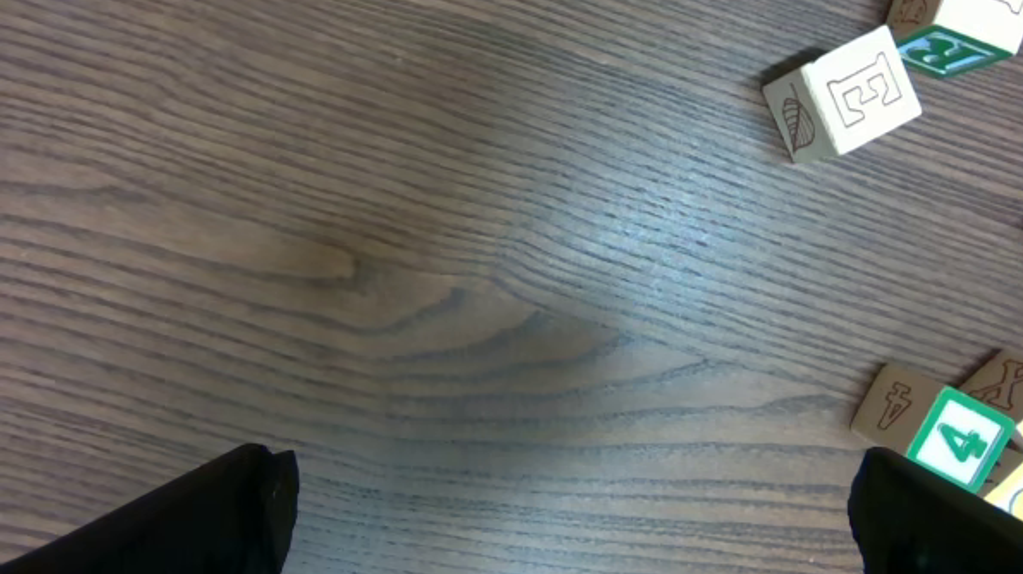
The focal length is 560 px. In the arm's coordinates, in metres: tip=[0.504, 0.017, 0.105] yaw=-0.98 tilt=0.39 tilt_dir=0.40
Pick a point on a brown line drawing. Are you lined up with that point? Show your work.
Brown line drawing: at (994, 394)
Where the gripper would land: (526, 353)
Error right in the image ≈ 0.169 m
Error up in the image ≈ -0.014 m
Image right, in the arm's axes = (cos(yaw), sin(yaw)) = (cos(-0.98), sin(-0.98)) = (0.557, -0.830)
Image up, in the arm's axes = (-sin(yaw), cos(yaw)) = (0.830, 0.557)
Move = error right × image right + error up × image up = 0.169 × (0.557, -0.830) + (-0.014) × (0.830, 0.557) = (0.083, -0.148) m
Target = tip + move = (0.504, 0.017) + (0.083, -0.148) = (0.587, -0.131) m
Distance to move = √(0.083² + (-0.148)²) = 0.170 m
Lined up (within 0.02 m)? 0.170 ≥ 0.02, so no
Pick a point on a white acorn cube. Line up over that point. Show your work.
White acorn cube: at (843, 100)
Where the gripper would land: (526, 353)
Error right in the image ≈ 0.096 m
Error up in the image ≈ 0.085 m
Image right, in the arm's axes = (cos(yaw), sin(yaw)) = (cos(-0.98), sin(-0.98)) = (0.557, -0.830)
Image up, in the arm's axes = (-sin(yaw), cos(yaw)) = (0.830, 0.557)
Move = error right × image right + error up × image up = 0.096 × (0.557, -0.830) + 0.085 × (0.830, 0.557) = (0.124, -0.032) m
Target = tip + move = (0.504, 0.017) + (0.124, -0.032) = (0.628, -0.015) m
Distance to move = √(0.124² + (-0.032)²) = 0.128 m
Lined up before the move (within 0.02 m)? 0.128 ≥ 0.02, so no
